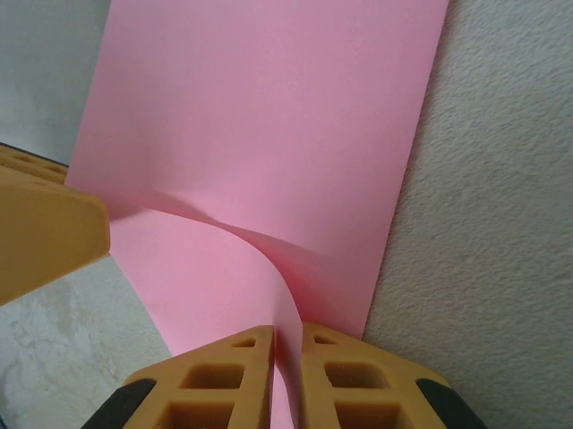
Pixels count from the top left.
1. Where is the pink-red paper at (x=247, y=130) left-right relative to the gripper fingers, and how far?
1.1 centimetres to the left, more or less.
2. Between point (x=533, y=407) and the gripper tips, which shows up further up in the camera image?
The gripper tips are further up in the camera image.
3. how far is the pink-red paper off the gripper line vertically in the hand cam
Roughly 5.0 centimetres up.
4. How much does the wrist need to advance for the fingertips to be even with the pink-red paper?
About 2.4 centimetres, forward only.
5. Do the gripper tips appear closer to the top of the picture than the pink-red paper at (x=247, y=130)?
No.
